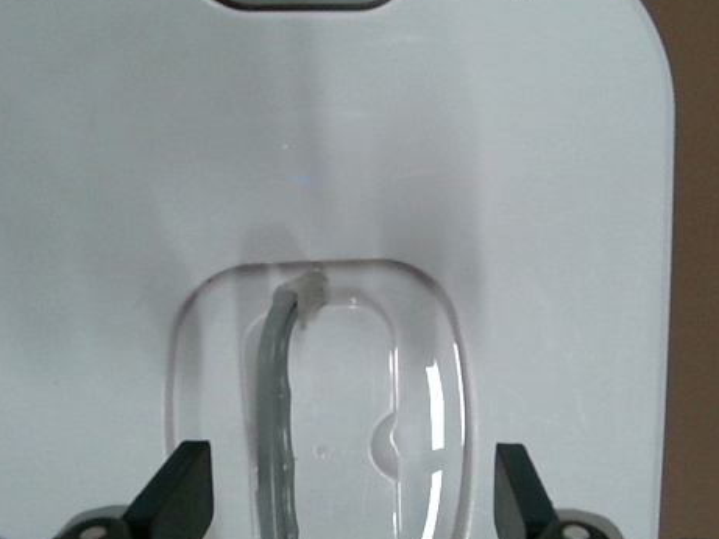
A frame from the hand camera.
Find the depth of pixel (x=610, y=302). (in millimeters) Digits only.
190
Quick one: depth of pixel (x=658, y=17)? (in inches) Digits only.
12.9
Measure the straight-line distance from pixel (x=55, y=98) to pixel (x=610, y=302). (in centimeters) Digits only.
17.7
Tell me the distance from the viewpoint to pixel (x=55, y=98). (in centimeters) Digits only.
17.2
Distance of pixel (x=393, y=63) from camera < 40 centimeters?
Yes.
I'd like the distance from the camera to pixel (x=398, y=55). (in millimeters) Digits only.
173
